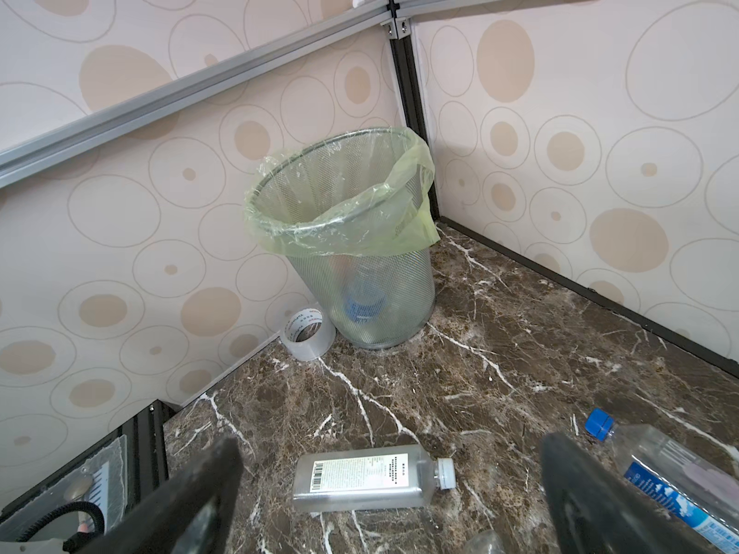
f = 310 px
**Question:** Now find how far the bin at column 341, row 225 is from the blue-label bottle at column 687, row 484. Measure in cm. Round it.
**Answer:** ~43 centimetres

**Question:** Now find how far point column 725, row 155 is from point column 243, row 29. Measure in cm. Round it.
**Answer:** ~64 centimetres

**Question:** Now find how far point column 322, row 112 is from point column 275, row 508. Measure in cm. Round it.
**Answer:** ~61 centimetres

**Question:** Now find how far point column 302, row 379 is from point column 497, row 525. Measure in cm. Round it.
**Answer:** ~36 centimetres

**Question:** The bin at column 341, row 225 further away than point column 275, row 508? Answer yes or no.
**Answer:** no

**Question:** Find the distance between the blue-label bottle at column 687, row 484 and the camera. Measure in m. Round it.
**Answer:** Roughly 0.29 metres from the viewpoint.

